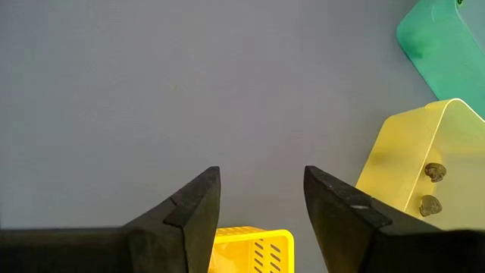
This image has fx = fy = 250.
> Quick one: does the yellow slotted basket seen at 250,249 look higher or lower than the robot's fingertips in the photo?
Lower
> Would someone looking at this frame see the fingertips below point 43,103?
Yes
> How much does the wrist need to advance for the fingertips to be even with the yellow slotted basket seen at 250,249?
Approximately 7.7 cm
